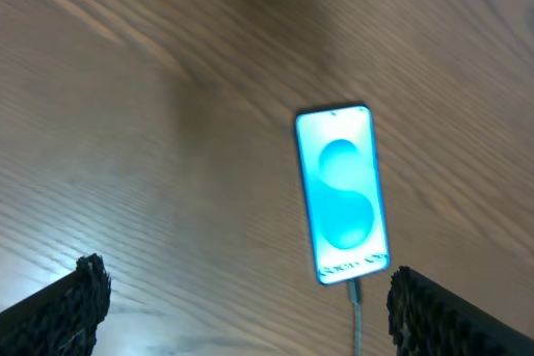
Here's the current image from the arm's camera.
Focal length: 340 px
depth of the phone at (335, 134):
300 millimeters
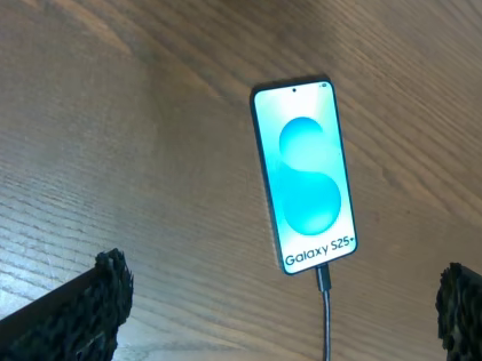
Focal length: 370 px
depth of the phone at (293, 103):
305 millimeters
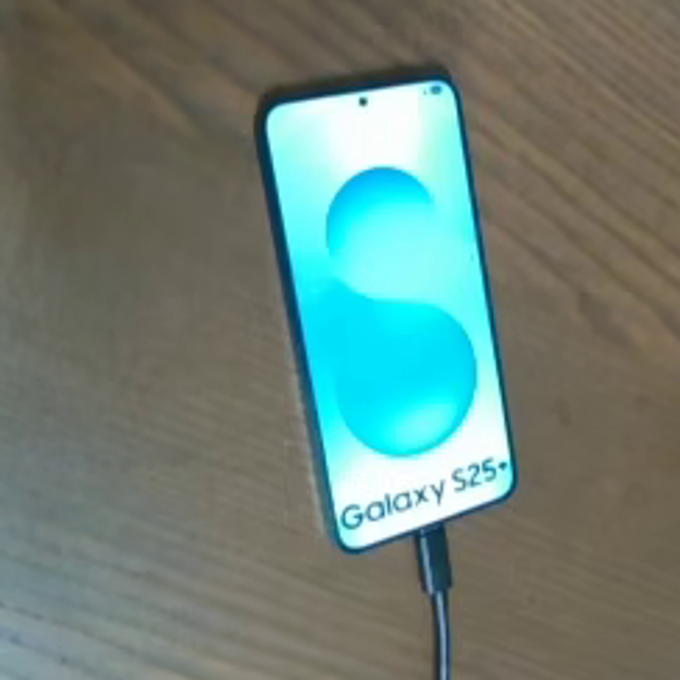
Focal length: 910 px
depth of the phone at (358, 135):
304 millimeters
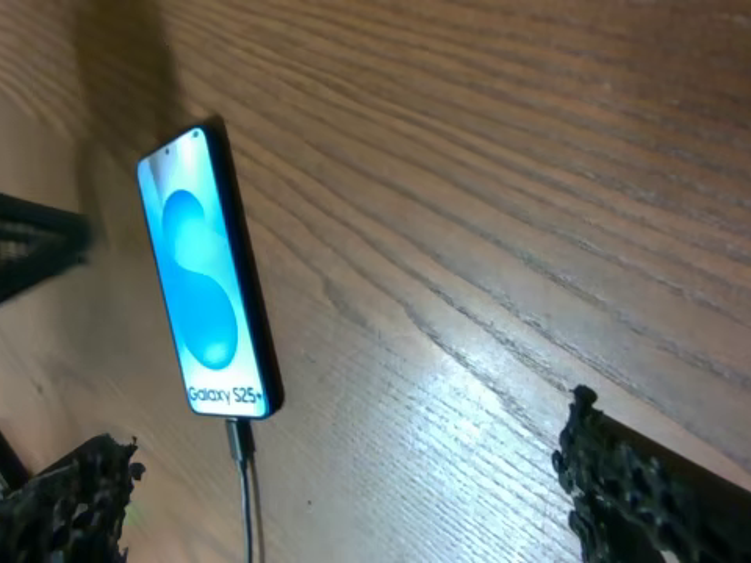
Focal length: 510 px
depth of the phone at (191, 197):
270 millimeters
